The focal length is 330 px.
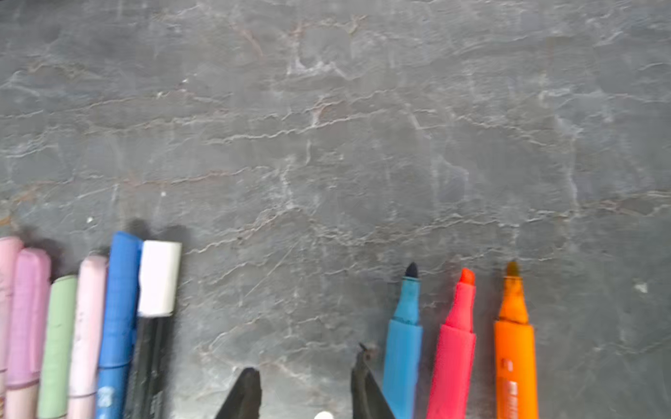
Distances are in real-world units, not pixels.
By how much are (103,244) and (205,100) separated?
0.293ft

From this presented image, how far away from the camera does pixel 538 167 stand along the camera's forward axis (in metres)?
0.182

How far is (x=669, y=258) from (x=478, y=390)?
11.2cm

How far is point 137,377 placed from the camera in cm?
13.8

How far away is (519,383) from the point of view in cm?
15.0

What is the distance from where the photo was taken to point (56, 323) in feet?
0.454

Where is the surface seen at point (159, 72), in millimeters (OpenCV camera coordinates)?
(-100, -72, 174)

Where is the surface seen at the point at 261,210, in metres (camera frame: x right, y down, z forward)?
(-0.039, 0.000, 0.167)

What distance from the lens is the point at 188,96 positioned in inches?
6.81

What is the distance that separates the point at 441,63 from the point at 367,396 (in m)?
0.166

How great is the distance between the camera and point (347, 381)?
6.20 inches

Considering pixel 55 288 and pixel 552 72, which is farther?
pixel 552 72

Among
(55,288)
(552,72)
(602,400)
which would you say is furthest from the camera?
(552,72)

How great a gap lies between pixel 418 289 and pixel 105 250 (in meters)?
0.159

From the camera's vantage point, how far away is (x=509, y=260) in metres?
0.173

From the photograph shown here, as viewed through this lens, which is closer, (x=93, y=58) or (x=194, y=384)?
(x=194, y=384)

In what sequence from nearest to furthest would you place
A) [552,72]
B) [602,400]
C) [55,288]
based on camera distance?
1. [55,288]
2. [602,400]
3. [552,72]

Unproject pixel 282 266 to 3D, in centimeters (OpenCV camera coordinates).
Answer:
(-2.7, 2.6, 16.3)

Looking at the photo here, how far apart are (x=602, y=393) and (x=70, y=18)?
33.3 centimetres

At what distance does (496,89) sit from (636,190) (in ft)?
0.270

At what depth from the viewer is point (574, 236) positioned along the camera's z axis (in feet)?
0.582

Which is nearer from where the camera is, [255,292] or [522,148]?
[255,292]

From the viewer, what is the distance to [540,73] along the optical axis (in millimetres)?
191
